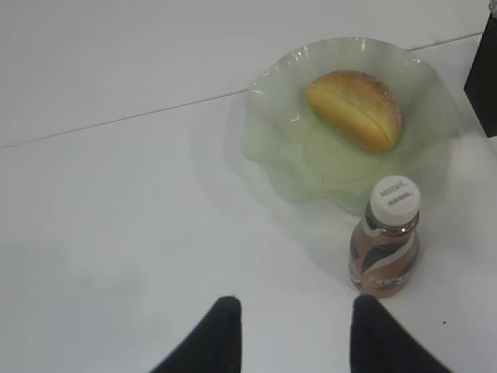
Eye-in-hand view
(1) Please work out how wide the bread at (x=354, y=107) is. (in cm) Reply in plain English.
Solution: It measures about 6.5 centimeters.
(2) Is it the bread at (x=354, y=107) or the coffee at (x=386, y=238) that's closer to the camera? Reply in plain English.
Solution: That's the coffee.
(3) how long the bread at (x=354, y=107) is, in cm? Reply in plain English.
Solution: Maybe 11.1 centimeters.
